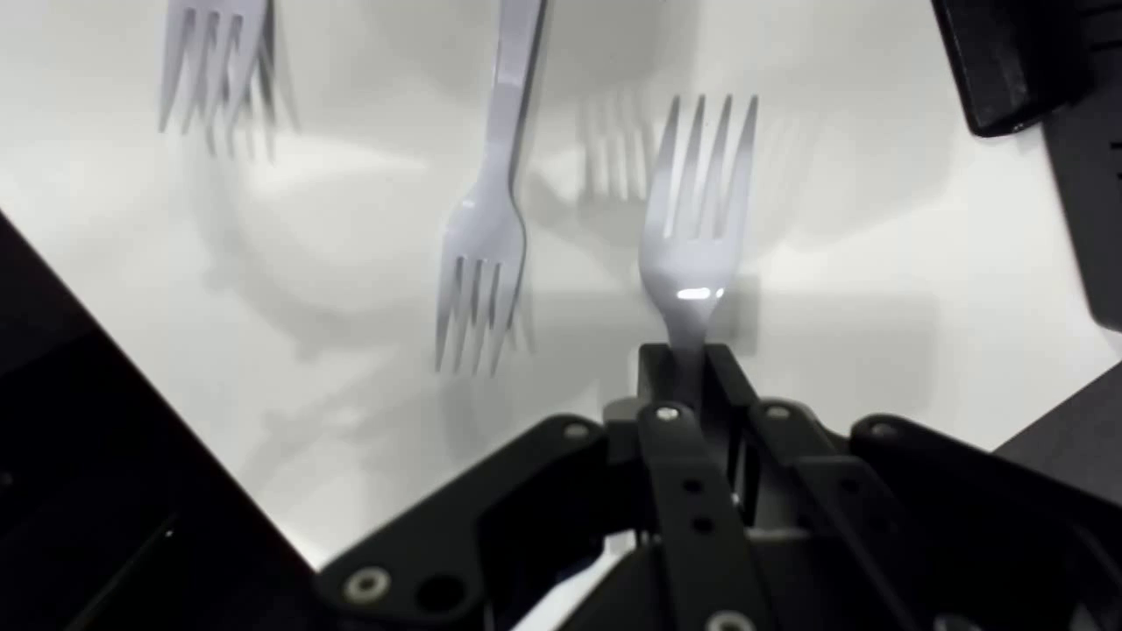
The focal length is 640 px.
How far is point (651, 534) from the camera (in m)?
0.092
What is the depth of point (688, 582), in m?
0.075
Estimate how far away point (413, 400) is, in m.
0.212
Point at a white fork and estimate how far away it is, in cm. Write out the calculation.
Location: (231, 29)
Edges: (163, 61), (253, 69)
Apparent span = sqrt((253 - 163)^2 + (69 - 61)^2) = 90 px
True span ≈ 2.4 cm
Depth = focal length * true span / apparent span = 640 * 2.4 / 90 = 17.1 cm
